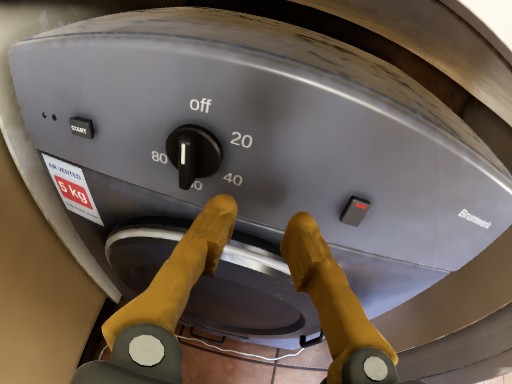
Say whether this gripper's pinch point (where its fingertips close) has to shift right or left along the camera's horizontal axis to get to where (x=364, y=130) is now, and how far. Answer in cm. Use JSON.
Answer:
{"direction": "right", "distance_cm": 6.5}

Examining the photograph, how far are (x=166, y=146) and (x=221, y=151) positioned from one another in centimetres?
4.1

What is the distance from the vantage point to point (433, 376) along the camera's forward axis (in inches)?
15.02

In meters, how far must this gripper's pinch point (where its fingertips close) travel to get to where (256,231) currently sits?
0.09

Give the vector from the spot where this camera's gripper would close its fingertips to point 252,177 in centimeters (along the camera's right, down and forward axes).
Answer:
(-0.5, -3.1, 4.1)

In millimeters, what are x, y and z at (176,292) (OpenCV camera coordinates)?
(-26, 32, 67)

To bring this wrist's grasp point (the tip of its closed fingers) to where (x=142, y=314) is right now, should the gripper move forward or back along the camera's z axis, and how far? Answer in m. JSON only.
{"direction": "back", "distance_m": 0.080}

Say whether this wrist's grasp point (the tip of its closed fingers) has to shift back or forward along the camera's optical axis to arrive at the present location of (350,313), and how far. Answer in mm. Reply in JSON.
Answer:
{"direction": "back", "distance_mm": 61}

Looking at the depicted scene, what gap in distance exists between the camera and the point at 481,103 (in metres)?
0.45

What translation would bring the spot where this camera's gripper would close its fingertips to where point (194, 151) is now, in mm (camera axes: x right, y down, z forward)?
(-42, -46, 13)

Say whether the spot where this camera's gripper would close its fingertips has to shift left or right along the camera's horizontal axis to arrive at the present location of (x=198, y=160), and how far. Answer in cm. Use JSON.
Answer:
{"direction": "left", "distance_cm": 4.3}

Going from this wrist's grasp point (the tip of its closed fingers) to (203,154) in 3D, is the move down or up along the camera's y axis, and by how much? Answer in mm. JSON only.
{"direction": "up", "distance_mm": 46}

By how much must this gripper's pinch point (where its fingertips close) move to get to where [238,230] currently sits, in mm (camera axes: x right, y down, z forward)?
(-20, 19, 97)

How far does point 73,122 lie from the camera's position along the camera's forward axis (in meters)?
0.16

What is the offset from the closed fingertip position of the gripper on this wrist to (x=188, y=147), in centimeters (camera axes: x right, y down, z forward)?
(-4.3, -4.7, 0.2)

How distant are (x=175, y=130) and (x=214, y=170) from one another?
4.0cm

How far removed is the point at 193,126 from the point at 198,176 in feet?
0.13

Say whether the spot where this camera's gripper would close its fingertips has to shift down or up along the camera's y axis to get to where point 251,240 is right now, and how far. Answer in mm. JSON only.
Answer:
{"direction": "down", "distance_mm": 28}

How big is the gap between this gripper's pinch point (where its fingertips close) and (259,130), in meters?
0.06

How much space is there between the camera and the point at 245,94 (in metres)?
0.13
